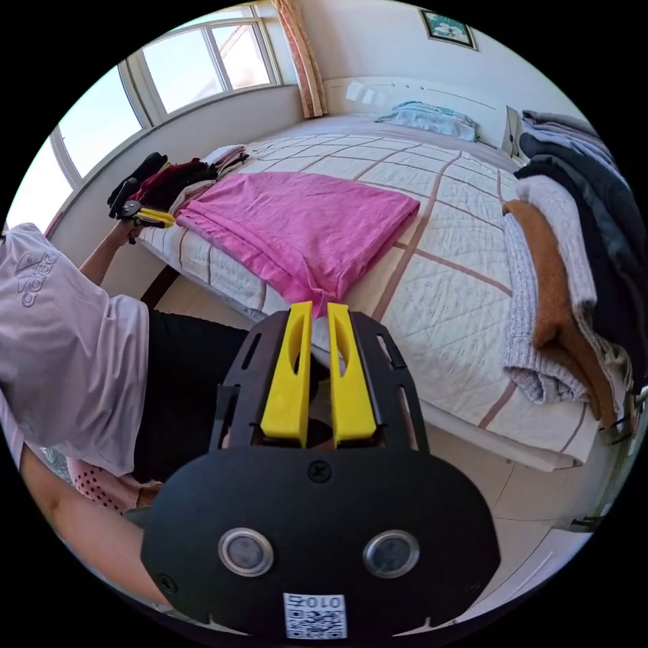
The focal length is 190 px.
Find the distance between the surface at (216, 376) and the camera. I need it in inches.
Roughly 10.6 inches.
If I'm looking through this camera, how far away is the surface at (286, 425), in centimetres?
6.1 centimetres.
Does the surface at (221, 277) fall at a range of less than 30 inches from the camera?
yes
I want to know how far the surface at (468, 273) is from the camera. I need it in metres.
I'd estimate 0.191 metres.
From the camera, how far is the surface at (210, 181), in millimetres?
Roughly 477 millimetres from the viewpoint.
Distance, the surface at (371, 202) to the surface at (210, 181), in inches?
I'd say 24.7 inches.
